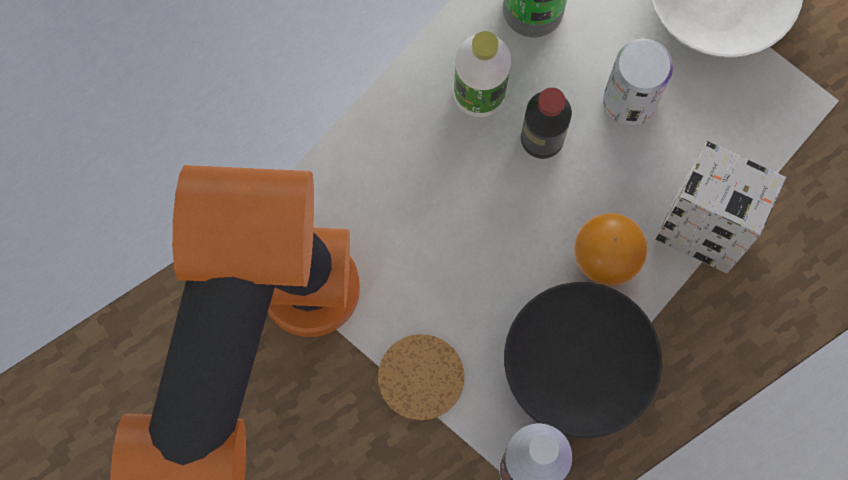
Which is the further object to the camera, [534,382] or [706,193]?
[534,382]

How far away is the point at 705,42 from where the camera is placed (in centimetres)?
183.2

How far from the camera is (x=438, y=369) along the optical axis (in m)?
1.736

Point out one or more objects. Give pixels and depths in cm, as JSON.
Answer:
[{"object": "can", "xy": [637, 81], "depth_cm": 170.1}]

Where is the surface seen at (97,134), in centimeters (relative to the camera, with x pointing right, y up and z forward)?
(-60.4, 19.5, 278.5)

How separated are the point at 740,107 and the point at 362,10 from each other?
1175 millimetres

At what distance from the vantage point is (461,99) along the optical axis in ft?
5.863

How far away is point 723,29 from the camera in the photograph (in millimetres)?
1845

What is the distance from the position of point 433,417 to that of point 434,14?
1.291m

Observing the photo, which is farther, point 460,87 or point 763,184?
point 460,87

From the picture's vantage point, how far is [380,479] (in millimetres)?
1709

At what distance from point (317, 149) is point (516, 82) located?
0.838ft

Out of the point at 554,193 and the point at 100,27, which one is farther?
the point at 100,27

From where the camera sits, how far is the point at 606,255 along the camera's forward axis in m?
1.699

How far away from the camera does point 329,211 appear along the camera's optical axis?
5.864ft

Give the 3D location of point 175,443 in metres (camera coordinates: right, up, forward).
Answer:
(-0.193, -0.158, 1.170)

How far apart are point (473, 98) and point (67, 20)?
1330 millimetres

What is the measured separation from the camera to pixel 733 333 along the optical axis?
175.4 cm
